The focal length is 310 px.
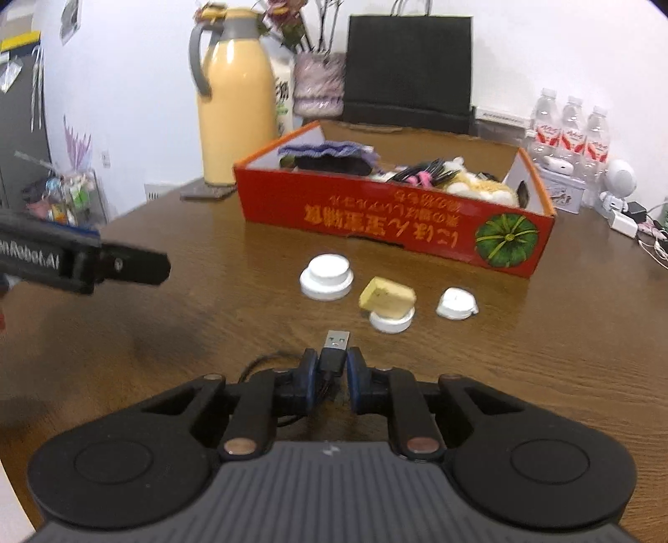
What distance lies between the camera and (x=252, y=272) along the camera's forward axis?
26.6cm

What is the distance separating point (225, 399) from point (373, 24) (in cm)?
64.9

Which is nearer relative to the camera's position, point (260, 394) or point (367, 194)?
point (260, 394)

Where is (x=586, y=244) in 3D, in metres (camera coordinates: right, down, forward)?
(0.363, -0.051, 0.335)

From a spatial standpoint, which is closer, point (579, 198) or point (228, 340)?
point (228, 340)

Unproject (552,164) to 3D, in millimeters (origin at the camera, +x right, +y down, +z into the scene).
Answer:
(392, -206, 428)

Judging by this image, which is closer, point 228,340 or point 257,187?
point 228,340

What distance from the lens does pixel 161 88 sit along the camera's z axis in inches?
33.18

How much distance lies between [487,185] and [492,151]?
0.460 feet

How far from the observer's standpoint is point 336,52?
1.661 ft

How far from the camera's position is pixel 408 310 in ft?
0.67

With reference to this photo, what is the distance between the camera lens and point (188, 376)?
0.17 meters

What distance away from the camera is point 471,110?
46.0 centimetres

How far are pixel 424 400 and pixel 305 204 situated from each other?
261mm

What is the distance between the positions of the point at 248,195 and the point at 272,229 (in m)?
0.05

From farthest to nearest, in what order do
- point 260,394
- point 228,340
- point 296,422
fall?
point 228,340 → point 296,422 → point 260,394

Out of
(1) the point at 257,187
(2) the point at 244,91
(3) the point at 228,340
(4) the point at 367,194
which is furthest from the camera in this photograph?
(2) the point at 244,91

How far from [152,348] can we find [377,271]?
0.626ft

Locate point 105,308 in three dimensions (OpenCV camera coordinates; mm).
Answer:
(-200, 26, 219)

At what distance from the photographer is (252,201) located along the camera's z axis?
0.33m

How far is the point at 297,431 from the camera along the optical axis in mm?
146

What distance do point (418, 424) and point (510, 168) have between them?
45.1cm

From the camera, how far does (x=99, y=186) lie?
133.8cm
